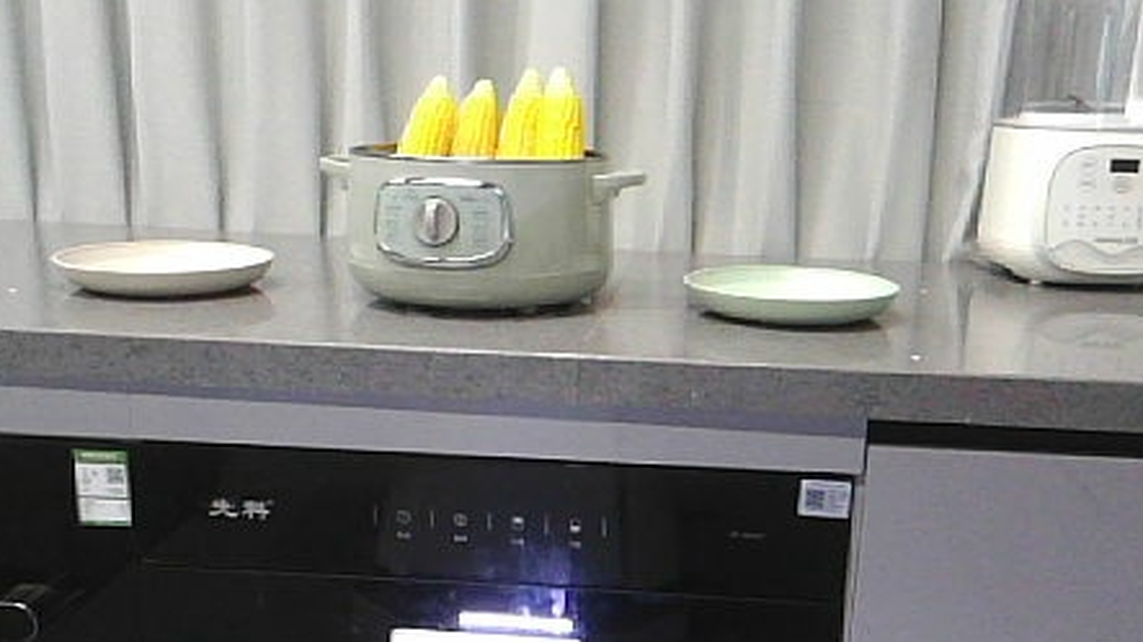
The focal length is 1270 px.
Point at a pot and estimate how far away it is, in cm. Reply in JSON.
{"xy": [452, 233], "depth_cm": 107.4}
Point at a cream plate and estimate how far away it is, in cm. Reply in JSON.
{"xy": [125, 269], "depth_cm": 123.9}
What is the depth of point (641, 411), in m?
1.00
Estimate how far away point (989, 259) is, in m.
1.47
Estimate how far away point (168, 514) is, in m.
1.06
